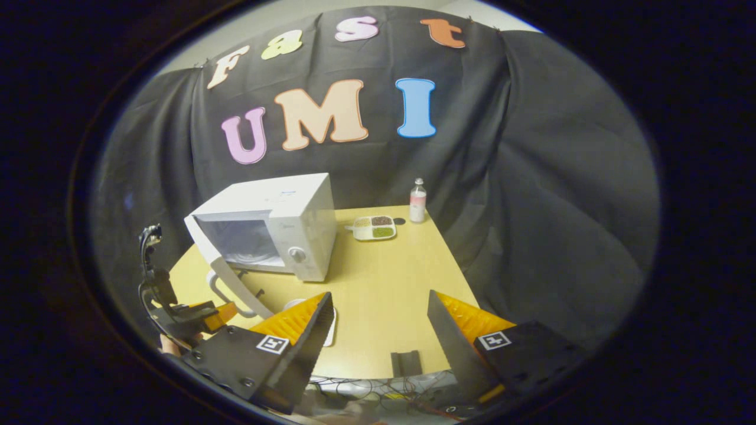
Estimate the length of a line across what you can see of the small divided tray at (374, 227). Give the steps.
Real size ~ 17.9 cm
Opposite edges: (350, 229), (396, 227)
Size in the image = sqrt((396 - 350)**2 + (229 - 227)**2) = 46 px
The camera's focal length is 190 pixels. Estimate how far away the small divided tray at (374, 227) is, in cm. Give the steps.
Distance = focal length * real size / size in the image = 190 * 17.9 / 46 = 73.9 cm
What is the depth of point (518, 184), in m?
0.62
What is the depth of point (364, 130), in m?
0.69
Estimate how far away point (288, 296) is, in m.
0.46
